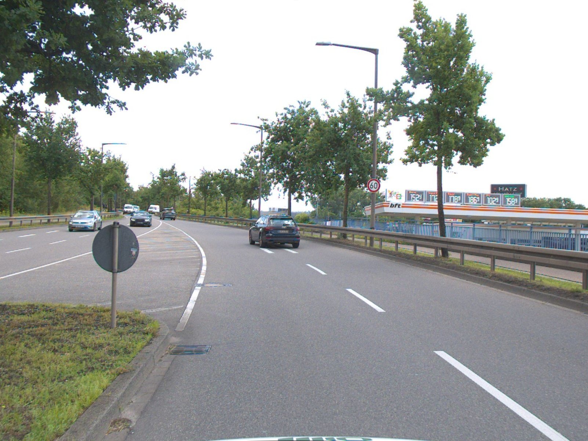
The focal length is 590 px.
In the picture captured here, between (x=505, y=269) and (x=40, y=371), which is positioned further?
(x=505, y=269)

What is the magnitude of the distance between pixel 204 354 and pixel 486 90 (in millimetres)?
16395

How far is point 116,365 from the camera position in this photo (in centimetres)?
580

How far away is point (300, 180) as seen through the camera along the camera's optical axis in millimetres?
40572

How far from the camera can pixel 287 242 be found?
2572 cm

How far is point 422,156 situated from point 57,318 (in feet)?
45.6

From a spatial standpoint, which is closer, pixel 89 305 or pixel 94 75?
pixel 94 75

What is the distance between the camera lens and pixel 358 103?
3008 centimetres

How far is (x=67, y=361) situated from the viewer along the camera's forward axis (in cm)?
604

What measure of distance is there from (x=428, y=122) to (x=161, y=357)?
1384cm

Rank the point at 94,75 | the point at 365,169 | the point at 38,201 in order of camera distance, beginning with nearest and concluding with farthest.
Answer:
1. the point at 94,75
2. the point at 365,169
3. the point at 38,201

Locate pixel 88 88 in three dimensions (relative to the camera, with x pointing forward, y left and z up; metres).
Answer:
(7.49, 2.60, 1.59)

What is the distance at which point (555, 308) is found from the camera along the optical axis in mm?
9996

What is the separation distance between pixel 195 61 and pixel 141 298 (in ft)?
16.5

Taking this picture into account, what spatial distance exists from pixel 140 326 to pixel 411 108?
13683mm

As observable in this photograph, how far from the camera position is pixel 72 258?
21462mm

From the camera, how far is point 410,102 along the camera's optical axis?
64.1 ft

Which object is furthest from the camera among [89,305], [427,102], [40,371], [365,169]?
[365,169]

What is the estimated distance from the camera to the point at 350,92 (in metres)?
29.9

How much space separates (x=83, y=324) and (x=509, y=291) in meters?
8.53

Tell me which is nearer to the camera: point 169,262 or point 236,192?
point 169,262

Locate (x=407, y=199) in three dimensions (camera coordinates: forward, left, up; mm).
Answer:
(51190, -9804, 1698)

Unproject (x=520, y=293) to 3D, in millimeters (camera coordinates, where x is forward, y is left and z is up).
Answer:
(11982, -4563, -1410)
